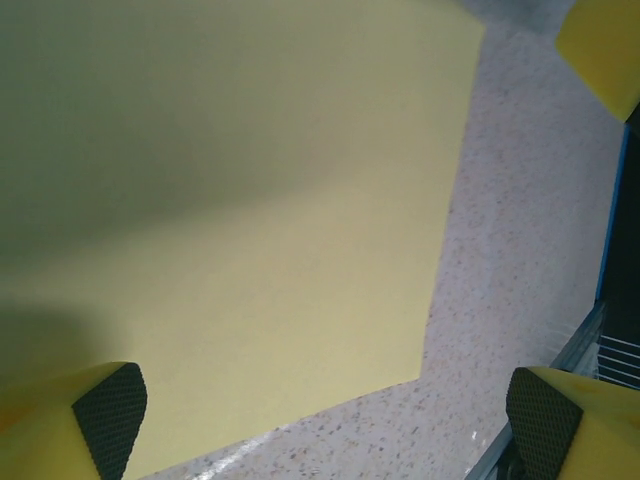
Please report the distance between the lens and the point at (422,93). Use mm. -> 175 millimetres, roughly.
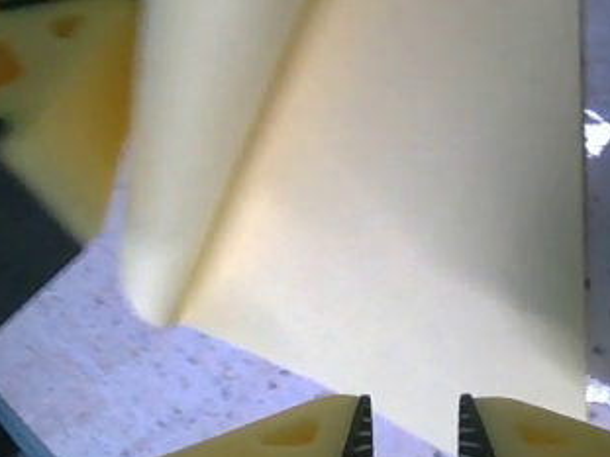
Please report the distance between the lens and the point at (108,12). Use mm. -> 125 millimetres, roughly.
